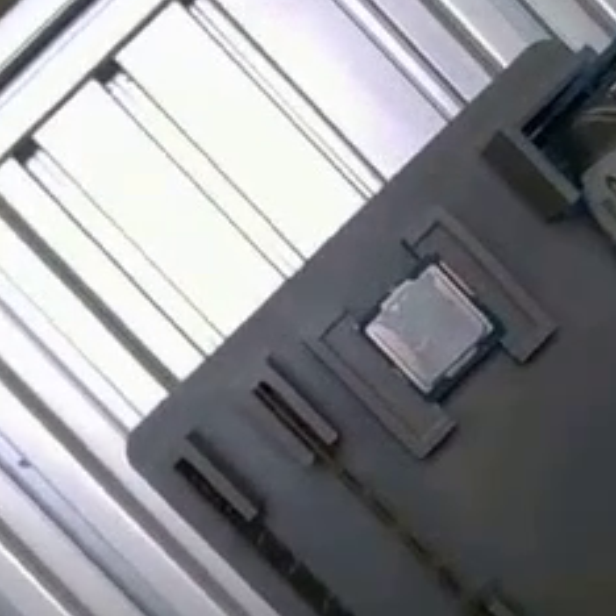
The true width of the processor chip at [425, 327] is 3.5 cm.
